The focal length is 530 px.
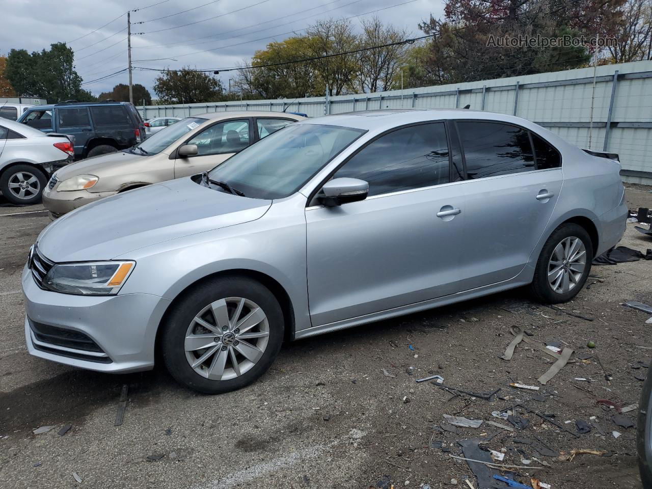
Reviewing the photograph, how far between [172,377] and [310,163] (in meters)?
1.72

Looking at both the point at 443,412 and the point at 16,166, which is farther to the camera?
the point at 16,166

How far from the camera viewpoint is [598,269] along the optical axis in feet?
19.4

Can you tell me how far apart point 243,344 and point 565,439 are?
1881mm

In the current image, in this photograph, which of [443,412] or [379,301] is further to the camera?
[379,301]

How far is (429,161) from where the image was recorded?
3965 millimetres

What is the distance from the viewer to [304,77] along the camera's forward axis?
55375mm

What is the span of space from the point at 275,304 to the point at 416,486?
132 cm

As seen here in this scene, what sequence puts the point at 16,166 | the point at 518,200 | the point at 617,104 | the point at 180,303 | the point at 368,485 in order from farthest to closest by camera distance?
the point at 617,104, the point at 16,166, the point at 518,200, the point at 180,303, the point at 368,485

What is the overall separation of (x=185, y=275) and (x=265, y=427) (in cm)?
96

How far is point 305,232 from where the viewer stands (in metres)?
3.35

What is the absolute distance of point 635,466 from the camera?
8.66ft

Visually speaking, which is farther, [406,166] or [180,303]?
[406,166]

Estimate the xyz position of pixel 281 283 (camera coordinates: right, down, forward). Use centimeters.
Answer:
(-28, 24, 329)

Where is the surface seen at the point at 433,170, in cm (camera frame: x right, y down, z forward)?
(80, -55, 395)

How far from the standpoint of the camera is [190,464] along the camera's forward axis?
2.65 m

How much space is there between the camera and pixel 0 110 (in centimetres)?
1655

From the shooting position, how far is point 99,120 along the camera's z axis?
13031 mm

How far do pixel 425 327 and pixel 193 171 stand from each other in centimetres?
392

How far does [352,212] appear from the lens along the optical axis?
3525 mm

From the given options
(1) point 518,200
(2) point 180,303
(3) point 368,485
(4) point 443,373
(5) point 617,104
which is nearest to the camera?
(3) point 368,485

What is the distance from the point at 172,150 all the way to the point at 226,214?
13.0 feet

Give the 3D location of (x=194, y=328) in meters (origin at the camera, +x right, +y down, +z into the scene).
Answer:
(-0.76, 0.49, 3.10)
